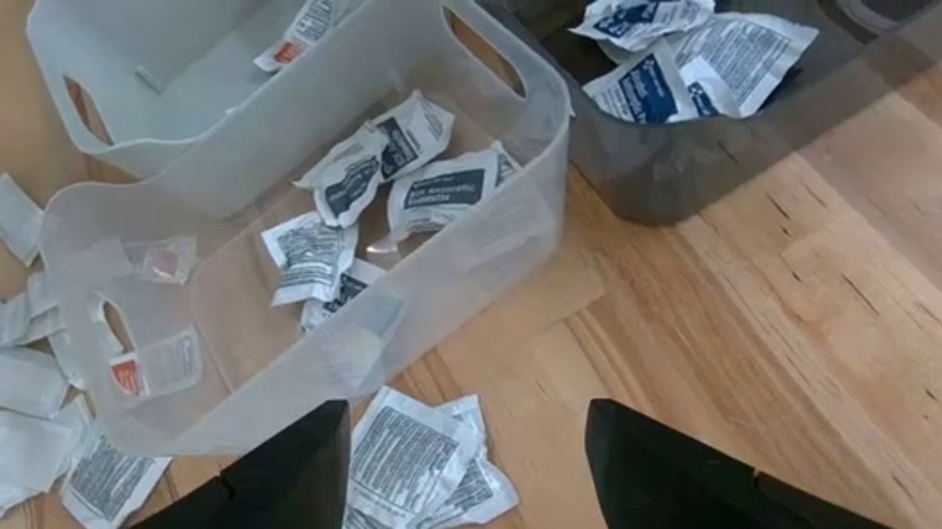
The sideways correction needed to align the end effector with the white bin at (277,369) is 5.8 cm to the left.
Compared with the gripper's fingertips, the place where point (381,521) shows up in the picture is lower.
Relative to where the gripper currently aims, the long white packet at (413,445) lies 1.5 cm to the left and 7.5 cm down.
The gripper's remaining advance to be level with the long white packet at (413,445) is 10.9 cm.
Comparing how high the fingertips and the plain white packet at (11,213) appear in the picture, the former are lower.
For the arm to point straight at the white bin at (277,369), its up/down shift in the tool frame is 2.4 cm down.
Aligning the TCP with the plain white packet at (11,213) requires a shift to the left.
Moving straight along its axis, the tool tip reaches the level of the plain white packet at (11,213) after 28.5 cm.
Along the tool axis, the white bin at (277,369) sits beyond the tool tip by 7.5 cm.
